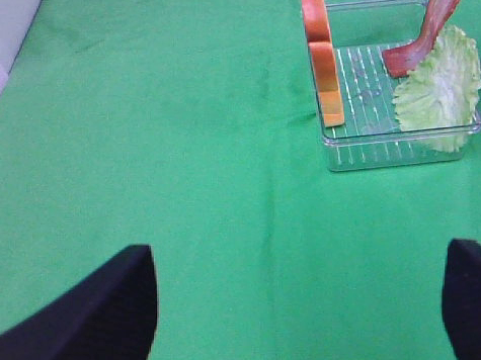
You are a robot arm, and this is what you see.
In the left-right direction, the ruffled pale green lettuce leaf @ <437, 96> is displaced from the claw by 13.8 centimetres right.
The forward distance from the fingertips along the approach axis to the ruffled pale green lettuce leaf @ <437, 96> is 35.6 centimetres.
